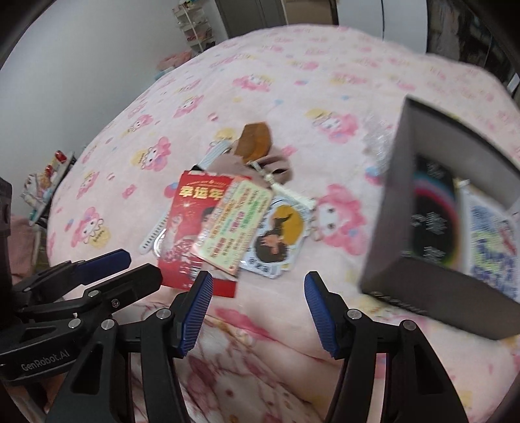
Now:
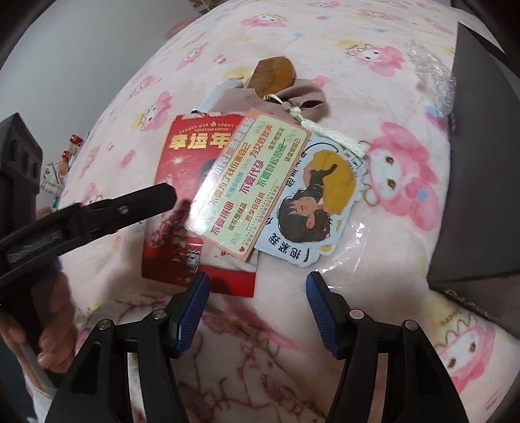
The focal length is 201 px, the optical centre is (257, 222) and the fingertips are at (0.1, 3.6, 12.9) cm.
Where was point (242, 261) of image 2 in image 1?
[230, 274]
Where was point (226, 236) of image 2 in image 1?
[221, 259]
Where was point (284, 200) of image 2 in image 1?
[258, 237]
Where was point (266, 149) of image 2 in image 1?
[246, 204]
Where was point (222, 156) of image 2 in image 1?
[217, 208]
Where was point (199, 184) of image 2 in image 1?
[201, 223]
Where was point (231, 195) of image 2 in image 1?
[223, 233]
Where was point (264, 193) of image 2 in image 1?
[245, 232]
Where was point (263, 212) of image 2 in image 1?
[244, 244]
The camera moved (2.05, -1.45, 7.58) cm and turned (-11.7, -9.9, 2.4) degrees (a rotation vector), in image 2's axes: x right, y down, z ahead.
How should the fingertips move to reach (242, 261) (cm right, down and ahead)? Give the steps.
Same point in image 1: (230, 274)
Lens distortion: small
With the camera's turn undone = (230, 274) rotated by (11.7, 9.9, -2.4) degrees = (267, 232)
Shift in y = 232 - 261 = -29 px
Pixels from centre = 232 - 222 = 10 px
Depth = (focal length * move down - pixels from centre * move ahead) / shift = (201 * (-1.45) - 10 * 7.58) / (-29) = (-291.45 - 75.8) / (-29) = -367.25 / (-29) = 12.7 cm
Right of the camera = (x - centre x) * depth / focal length = (242 - 257) * 12.7 / 201 = -0.9 cm
Down from the camera = (y - centre y) * depth / focal length = (261 - 222) * 12.7 / 201 = 2.5 cm
Offset = (right, down, depth) - fingertips = (-0.9, 2.5, 12.7) - (0.1, 3.6, 12.9) = (-1.0, -1.1, -0.2) cm
Between the fingers? maybe
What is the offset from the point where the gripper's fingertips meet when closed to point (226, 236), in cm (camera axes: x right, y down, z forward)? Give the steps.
Same point in image 1: (221, 259)
Lens distortion: small
With the camera's turn undone = (221, 259) rotated by (11.7, 9.9, -2.4) degrees = (257, 218)
Shift in x = 257 - 226 = 31 px
Pixels from centre = 257 - 257 = 0 px
Depth = (focal length * move right - pixels from centre * move ahead) / shift = (201 * 2.05 - 0 * 7.58) / 31 = (412.05 - 0) / 31 = 412.05 / 31 = 13.3 cm
Right of the camera = (x - centre x) * depth / focal length = (226 - 257) * 13.3 / 201 = -2.1 cm
Down from the camera = (y - centre y) * depth / focal length = (236 - 222) * 13.3 / 201 = 0.9 cm
Offset = (right, down, depth) - fingertips = (-2.1, 0.9, 13.3) - (0.1, 3.6, 12.9) = (-2.2, -2.7, 0.4) cm
Between the fingers? no
